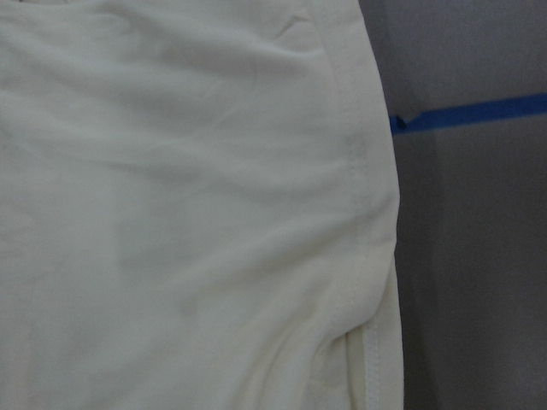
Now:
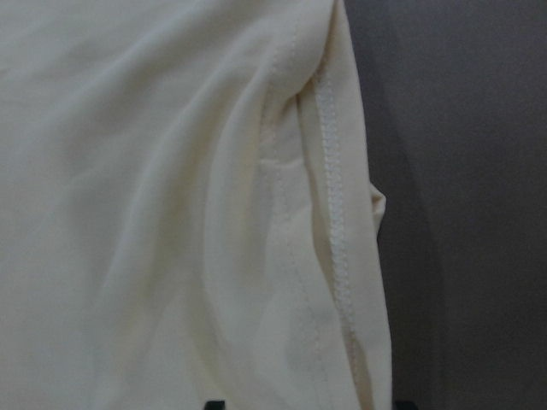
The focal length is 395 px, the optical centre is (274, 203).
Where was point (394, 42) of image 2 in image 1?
[433, 299]
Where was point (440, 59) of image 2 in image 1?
[470, 323]
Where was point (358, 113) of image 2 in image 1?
[397, 359]
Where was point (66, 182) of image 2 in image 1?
[138, 362]
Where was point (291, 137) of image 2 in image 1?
[338, 367]
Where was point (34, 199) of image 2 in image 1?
[110, 372]
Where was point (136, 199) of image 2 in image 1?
[198, 390]
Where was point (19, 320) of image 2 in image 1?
out of view
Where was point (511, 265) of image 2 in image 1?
out of view
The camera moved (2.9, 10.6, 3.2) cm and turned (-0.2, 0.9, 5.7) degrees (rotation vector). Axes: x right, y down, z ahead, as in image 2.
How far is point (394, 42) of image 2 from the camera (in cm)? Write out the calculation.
Same point in image 1: (433, 299)
Lens distortion: small
Corrected for the turn = (433, 299) rotated by (0.2, -0.9, -5.7) degrees = (434, 281)
Shift in y = 281 - 42 = 239 px
Pixels from centre = 281 - 203 = 78 px
Depth = (focal length · move down - pixels from centre · move ahead) / shift = (395 · 10.6 - 78 · 3.2) / 239 = (4187 - 249.6) / 239 = 3937.4 / 239 = 16.5 cm
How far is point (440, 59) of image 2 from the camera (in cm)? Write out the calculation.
Same point in image 1: (470, 323)
Lens distortion: small
Corrected for the turn = (470, 323) rotated by (0.2, -0.9, -5.7) degrees = (473, 301)
Shift in y = 301 - 59 = 242 px
Pixels from centre = 301 - 203 = 98 px
Depth = (focal length · move down - pixels from centre · move ahead) / shift = (395 · 10.6 - 98 · 3.2) / 242 = (4187 - 313.6) / 242 = 3873.4 / 242 = 16.0 cm
